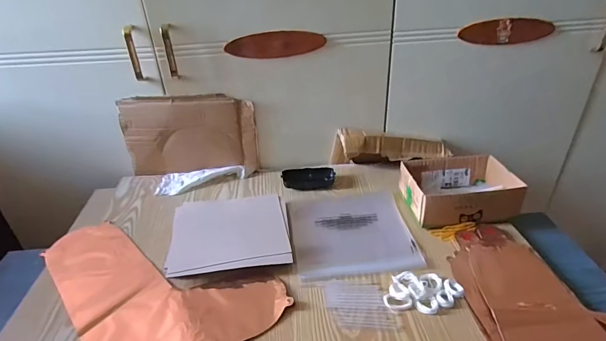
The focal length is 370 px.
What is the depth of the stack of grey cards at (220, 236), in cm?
64.0
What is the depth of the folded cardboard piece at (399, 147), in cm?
80.1
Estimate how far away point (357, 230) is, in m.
0.65
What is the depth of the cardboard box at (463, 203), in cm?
67.9
